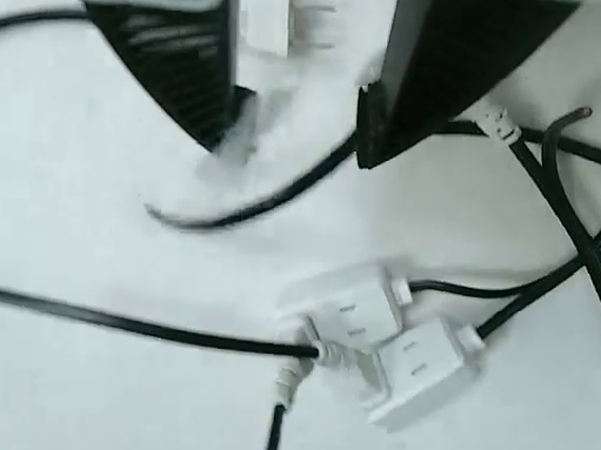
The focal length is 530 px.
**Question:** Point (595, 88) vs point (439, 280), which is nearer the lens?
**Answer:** Point (595, 88).

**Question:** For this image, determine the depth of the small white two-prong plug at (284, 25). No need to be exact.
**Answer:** 8 inches.

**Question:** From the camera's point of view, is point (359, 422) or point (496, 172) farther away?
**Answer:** Point (359, 422).

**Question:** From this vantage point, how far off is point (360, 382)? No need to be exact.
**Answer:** 8 inches.

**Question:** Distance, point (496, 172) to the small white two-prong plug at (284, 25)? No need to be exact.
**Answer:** 4 inches.

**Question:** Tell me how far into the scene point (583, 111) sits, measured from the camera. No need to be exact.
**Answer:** 7 inches.

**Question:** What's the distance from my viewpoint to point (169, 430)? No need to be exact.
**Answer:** 10 inches.

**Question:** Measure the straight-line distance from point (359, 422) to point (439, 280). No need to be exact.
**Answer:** 3 inches.

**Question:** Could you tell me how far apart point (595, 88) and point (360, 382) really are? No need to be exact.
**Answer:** 6 inches.

